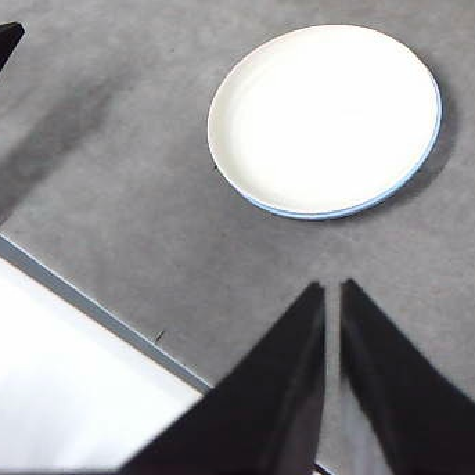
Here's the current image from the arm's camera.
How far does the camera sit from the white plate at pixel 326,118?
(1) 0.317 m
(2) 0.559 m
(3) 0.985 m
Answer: 2
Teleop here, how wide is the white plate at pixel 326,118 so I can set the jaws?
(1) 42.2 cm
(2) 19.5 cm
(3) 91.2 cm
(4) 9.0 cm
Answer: 2
